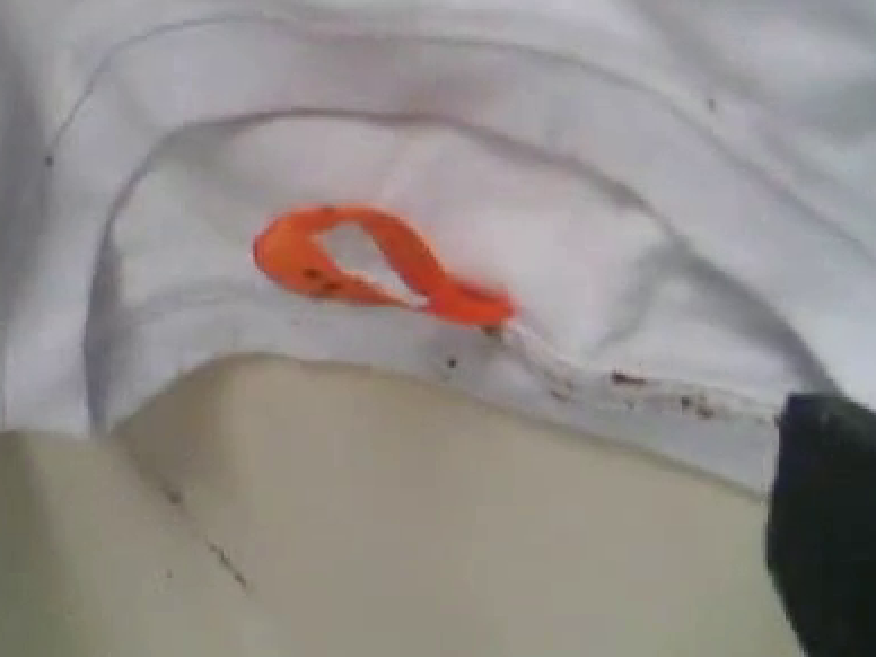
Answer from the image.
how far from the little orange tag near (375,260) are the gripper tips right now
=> The gap from the gripper tips to the little orange tag near (375,260) is around 9.4 cm.
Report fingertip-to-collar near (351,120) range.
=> From the end effector fingertips to the collar near (351,120) it is 9.4 cm.
